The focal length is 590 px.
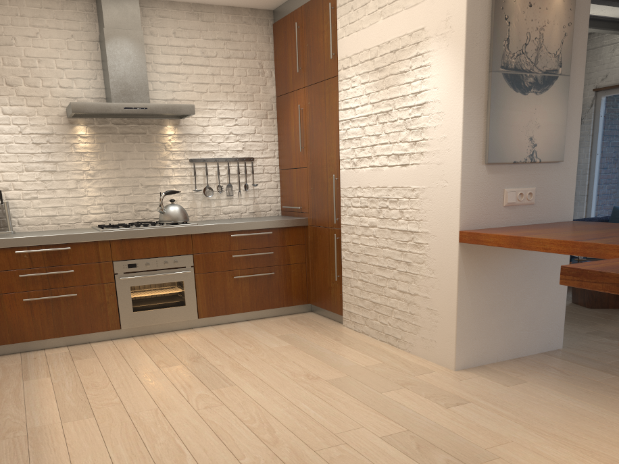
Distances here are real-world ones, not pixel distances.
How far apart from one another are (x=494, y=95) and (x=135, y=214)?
330 cm

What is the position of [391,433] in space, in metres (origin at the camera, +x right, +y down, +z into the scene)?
(0.42, 1.01, 2.85)

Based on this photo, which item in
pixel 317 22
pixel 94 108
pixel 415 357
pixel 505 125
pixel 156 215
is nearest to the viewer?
pixel 505 125

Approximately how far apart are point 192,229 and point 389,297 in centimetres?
182

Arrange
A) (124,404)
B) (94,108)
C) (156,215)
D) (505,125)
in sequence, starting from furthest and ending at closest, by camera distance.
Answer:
(156,215) > (94,108) > (505,125) > (124,404)

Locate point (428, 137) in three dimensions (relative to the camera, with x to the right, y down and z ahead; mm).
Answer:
(767, -593, 3969)

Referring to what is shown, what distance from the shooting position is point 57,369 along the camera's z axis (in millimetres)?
4126

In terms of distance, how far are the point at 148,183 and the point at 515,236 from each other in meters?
3.48

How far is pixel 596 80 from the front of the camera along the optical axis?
8535 mm

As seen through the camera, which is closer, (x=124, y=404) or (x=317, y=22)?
(x=124, y=404)

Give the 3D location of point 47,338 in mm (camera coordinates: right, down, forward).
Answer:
(-2110, 845, 4655)

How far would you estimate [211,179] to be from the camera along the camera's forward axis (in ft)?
19.1

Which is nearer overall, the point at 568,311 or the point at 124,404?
the point at 124,404

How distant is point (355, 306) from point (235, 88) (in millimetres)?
2434

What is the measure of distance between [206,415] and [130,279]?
2.07 meters

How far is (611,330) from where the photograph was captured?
4692 mm

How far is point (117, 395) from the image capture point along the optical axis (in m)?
3.56

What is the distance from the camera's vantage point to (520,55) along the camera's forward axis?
3803mm

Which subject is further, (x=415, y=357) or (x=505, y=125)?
(x=415, y=357)

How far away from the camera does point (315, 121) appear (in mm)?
5363

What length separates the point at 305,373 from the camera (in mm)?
3866

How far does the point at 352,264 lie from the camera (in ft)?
16.2

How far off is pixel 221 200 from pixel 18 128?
6.00 ft
